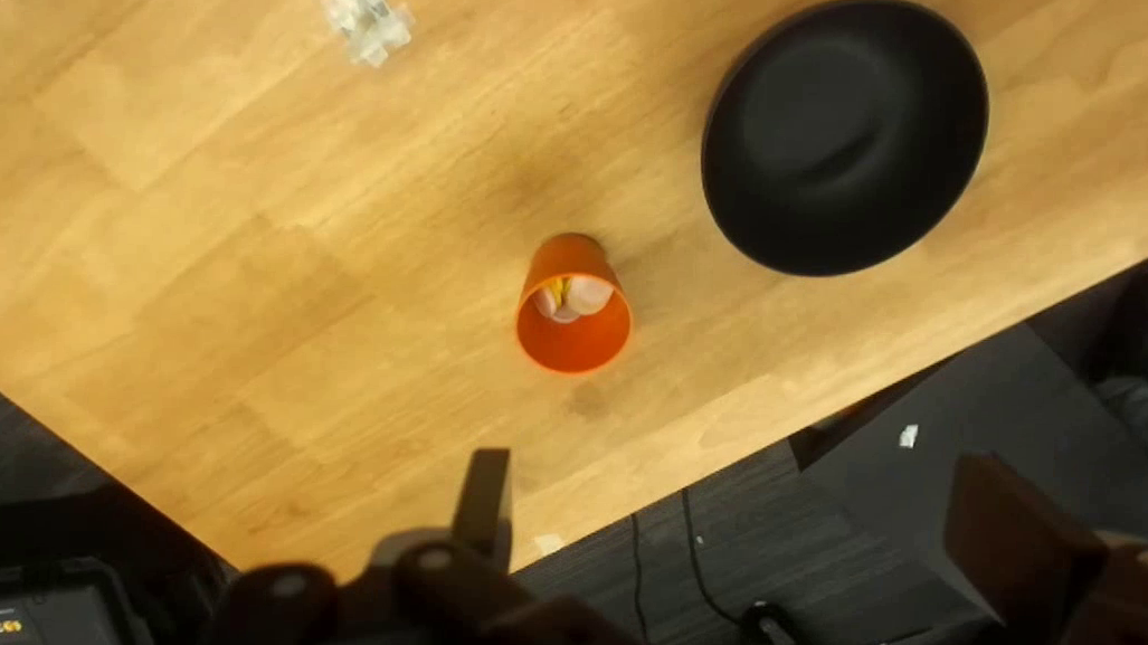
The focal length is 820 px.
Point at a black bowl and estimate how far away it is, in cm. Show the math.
Pixel: (845, 134)
Edges: (787, 21), (901, 250)
Span in pixels = sqrt((901 - 787)^2 + (250 - 21)^2) = 256 px
Actual span: about 16.2 cm
Depth = focal length * actual span / span in pixels = 820 * 16.2 / 256 = 51.9 cm
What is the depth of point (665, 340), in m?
0.641
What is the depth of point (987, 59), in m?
0.528
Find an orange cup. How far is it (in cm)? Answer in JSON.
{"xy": [572, 347], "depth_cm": 57.6}
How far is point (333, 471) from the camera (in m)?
0.703
